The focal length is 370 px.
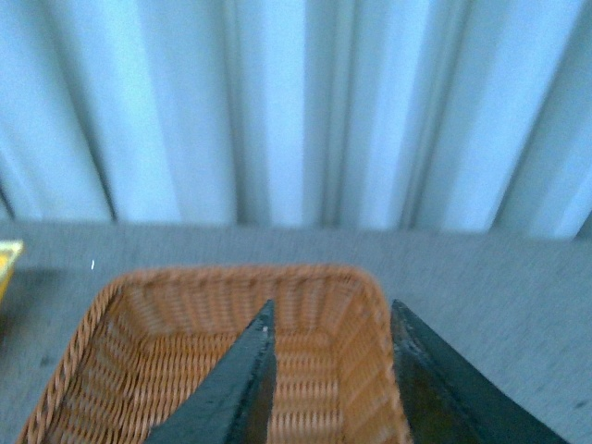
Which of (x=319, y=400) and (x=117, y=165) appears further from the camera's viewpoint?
(x=117, y=165)

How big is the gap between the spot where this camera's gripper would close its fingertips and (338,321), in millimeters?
247

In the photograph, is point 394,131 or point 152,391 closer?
point 152,391

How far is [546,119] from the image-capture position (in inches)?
17.26

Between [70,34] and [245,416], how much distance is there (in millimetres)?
453

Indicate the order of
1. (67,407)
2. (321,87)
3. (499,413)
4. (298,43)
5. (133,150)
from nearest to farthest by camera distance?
1. (499,413)
2. (67,407)
3. (298,43)
4. (321,87)
5. (133,150)

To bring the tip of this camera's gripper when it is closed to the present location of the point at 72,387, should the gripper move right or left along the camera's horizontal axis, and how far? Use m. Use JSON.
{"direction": "left", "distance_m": 0.163}

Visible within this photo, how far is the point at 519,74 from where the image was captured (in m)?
0.372

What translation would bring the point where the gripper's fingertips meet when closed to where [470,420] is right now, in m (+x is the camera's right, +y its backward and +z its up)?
(0.021, 0.039, -0.010)

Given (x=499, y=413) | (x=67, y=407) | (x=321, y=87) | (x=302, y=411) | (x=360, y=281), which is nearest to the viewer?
(x=499, y=413)

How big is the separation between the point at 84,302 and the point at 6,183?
22.7 centimetres

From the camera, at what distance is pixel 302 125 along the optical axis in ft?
1.363

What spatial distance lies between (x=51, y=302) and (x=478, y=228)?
20.60 inches

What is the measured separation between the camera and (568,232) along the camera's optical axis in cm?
48.2

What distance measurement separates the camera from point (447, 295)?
1.320 feet

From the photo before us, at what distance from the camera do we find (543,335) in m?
0.361

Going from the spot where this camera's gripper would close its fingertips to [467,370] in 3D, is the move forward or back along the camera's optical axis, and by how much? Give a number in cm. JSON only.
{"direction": "back", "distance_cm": 2.8}

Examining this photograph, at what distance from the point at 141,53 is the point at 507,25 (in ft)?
1.184

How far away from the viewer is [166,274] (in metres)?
0.329

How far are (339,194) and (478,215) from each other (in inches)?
7.22

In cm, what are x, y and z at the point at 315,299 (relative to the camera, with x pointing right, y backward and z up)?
(1.8, -33.9, -6.7)

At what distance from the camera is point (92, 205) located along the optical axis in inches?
19.30

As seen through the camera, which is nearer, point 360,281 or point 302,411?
point 302,411

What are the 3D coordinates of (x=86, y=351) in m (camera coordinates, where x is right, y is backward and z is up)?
(-0.157, -0.273, -0.093)

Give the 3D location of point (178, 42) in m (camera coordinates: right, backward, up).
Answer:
(-0.116, -0.362, 0.183)

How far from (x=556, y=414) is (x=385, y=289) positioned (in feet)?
0.589

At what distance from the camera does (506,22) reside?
0.357 m
